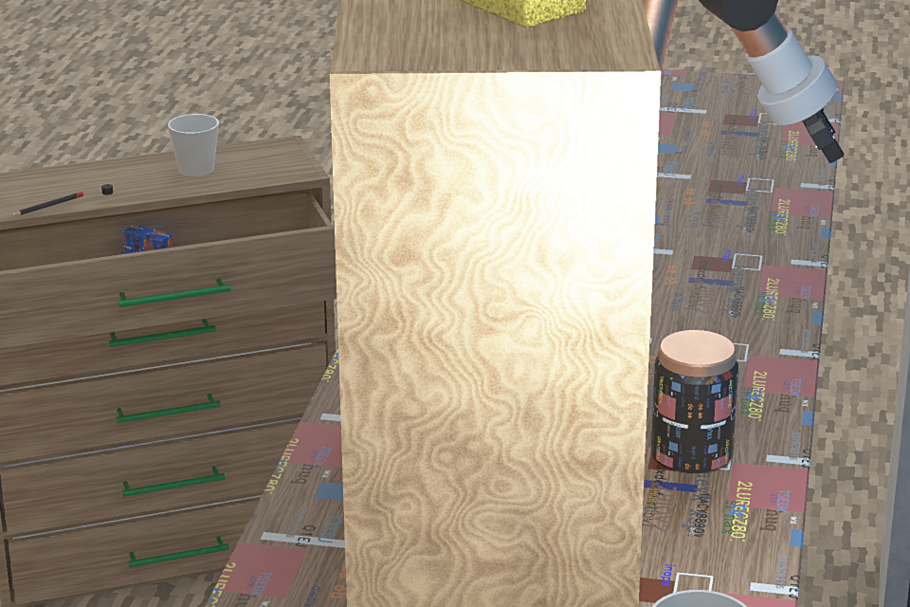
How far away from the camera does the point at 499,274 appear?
1.72 m

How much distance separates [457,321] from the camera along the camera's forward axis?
173.5 centimetres

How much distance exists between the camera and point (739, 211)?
9.100ft

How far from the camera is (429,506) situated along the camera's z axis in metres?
1.81

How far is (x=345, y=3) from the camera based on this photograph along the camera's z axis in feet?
5.86

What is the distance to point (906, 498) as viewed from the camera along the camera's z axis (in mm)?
3176

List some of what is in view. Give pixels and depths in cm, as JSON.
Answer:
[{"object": "jar", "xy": [694, 401], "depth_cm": 215.5}]

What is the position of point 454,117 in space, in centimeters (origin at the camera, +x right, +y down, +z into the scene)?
(0.0, -14.3, 165.5)

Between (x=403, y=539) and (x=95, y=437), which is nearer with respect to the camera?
(x=403, y=539)

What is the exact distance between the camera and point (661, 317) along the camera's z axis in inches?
98.79

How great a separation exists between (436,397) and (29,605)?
191.7cm

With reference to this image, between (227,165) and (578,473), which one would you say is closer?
(578,473)

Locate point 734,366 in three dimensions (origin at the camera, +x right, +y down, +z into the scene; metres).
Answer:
(0.281, 0.063, 2.171)

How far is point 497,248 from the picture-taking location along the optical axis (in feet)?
5.60

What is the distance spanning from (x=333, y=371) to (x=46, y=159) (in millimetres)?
2920

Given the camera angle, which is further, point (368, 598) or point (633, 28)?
point (368, 598)

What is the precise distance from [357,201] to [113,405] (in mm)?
1778

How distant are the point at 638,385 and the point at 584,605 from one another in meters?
0.22
